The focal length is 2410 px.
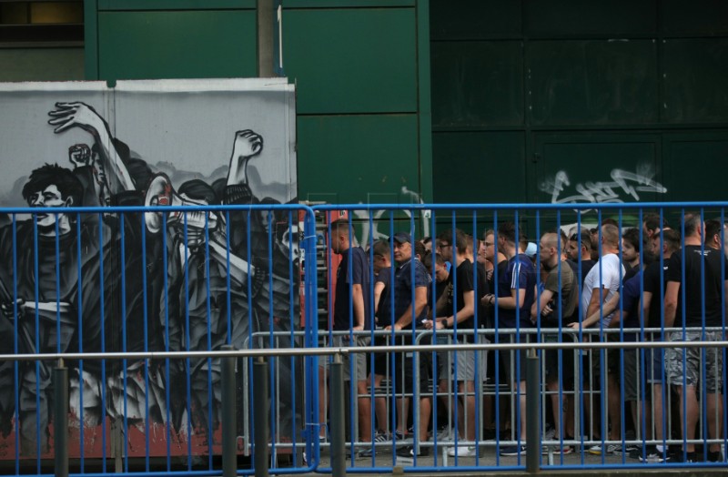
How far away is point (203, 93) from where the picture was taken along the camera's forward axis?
55.6 feet

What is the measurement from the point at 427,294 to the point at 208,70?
1204 cm

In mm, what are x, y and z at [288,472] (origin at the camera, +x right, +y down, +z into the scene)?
(-467, 1458, 15023)

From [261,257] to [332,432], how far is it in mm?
2172

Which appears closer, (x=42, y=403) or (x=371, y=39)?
(x=42, y=403)

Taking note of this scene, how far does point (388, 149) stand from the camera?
2797 centimetres

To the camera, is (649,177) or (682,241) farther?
(649,177)

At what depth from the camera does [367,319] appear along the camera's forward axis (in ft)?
54.1

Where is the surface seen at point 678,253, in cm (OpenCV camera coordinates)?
(204, 10, 1570)

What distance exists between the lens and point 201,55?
90.8 feet

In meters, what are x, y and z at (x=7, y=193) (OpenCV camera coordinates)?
(-2.44, -0.31, 16.55)

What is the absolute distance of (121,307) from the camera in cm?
1564

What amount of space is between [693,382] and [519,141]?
645 inches

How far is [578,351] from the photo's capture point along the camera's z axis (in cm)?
1595

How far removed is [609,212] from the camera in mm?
16125

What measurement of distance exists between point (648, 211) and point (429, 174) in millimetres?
10241

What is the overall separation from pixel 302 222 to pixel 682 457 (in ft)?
9.72

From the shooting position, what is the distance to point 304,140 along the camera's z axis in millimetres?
27953

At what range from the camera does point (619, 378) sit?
640 inches

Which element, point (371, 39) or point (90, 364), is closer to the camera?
point (90, 364)

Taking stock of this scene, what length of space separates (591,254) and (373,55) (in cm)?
940
